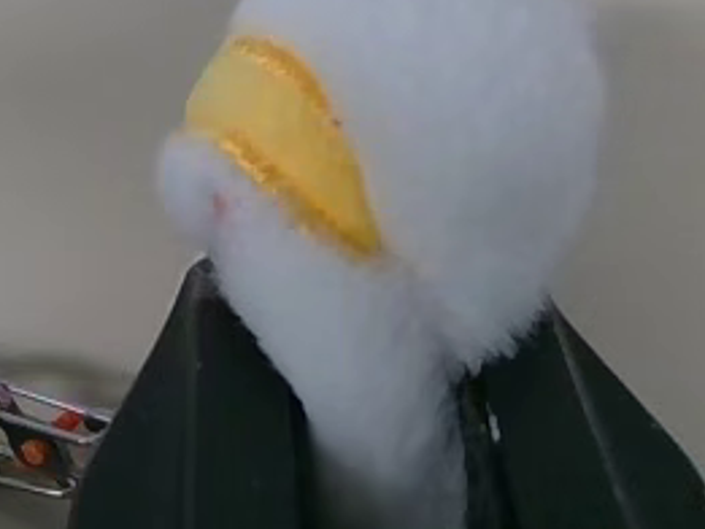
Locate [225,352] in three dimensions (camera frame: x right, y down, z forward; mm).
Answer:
(-8, 6, 69)

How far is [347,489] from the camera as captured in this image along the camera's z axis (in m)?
0.07

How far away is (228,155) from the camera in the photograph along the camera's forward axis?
0.07 m

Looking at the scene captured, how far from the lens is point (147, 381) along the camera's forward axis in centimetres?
6.8

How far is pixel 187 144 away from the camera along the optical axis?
0.07 meters

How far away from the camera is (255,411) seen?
6.5cm

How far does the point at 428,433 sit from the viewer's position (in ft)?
0.22

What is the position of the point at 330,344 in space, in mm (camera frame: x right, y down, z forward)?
(-1, 5, 66)

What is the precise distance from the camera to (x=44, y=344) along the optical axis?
0.12 meters

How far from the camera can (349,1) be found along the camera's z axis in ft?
0.23

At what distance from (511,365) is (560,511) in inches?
0.43

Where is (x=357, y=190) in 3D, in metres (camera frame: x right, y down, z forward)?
(0.000, -0.005, 0.067)

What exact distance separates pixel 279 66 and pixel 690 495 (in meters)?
0.04

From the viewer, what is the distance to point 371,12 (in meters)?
0.07

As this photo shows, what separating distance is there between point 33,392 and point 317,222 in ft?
0.21
